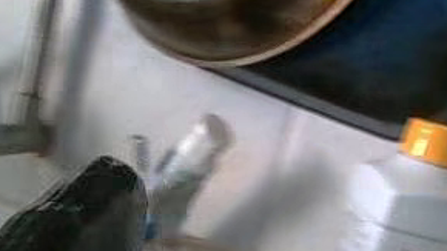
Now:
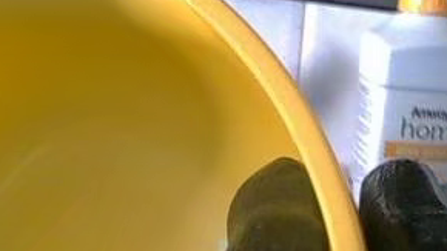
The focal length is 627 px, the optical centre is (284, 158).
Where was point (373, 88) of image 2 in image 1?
[366, 222]
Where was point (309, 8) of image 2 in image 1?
[300, 114]
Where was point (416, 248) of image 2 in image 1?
on the gripper
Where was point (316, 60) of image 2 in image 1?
[296, 164]
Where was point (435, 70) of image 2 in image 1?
[430, 218]
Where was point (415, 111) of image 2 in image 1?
out of view
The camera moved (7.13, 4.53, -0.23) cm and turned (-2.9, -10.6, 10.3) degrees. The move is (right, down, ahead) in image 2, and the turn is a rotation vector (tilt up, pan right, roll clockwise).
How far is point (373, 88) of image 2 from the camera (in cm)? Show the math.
Match in image 1: (366, 222)
Lens distortion: small
Corrected for the turn = (366, 222) rotated by (2.9, 10.6, -10.3) degrees = (495, 165)
Parallax in x = 495 - 373 = 122 px
Pixels from centre = 495 - 284 = 211 px
Depth = (focal length · move right - pixels from centre · move ahead) / parallax = (627 · 7.13 - 211 · (-0.23)) / 122 = (4470.51 - (-48.53)) / 122 = 4519.04 / 122 = 37.0 cm
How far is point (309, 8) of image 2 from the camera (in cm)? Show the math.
Match in image 1: (300, 114)
Lens distortion: small
Corrected for the turn = (300, 114) rotated by (2.9, 10.6, -10.3) degrees = (406, 68)
Parallax in x = 406 - 309 = 97 px
Pixels from centre = 406 - 284 = 122 px
Depth = (focal length · move right - pixels from centre · move ahead) / parallax = (627 · 7.13 - 122 · (-0.23)) / 97 = (4470.51 - (-28.06)) / 97 = 4498.57 / 97 = 46.4 cm
